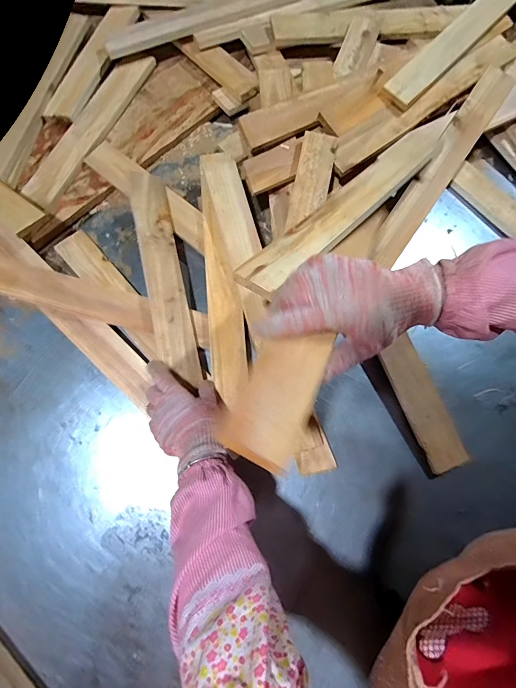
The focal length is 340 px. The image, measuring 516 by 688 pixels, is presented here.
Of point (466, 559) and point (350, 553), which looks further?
point (350, 553)

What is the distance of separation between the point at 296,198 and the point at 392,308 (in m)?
0.33

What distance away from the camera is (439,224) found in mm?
656

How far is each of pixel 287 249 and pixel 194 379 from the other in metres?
0.25

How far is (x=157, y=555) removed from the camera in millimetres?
512

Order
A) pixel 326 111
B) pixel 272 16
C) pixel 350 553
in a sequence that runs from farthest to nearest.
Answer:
pixel 272 16 → pixel 326 111 → pixel 350 553

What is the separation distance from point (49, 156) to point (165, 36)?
36.0 cm

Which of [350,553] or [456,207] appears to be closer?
[350,553]

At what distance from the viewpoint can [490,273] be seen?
11.97 inches

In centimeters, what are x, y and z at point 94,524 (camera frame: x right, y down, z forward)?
(-24.8, 27.3, 51.5)

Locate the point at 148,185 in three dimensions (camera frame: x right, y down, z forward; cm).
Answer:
(-19.0, -27.6, 59.2)

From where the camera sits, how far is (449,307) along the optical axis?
1.028 feet

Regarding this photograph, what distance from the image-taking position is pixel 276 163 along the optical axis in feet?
1.94

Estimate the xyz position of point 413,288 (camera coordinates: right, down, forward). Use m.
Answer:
(0.145, -0.052, 0.317)

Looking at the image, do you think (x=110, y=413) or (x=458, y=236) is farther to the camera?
(x=458, y=236)

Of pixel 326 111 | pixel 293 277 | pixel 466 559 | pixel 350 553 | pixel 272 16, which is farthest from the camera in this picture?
pixel 272 16

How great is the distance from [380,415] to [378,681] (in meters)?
0.38

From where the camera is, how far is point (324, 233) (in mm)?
432

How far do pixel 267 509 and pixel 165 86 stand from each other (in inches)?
33.11

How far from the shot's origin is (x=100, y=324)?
0.56 metres

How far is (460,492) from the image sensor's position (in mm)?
561

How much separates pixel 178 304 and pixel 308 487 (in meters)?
0.36

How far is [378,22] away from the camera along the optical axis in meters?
0.67
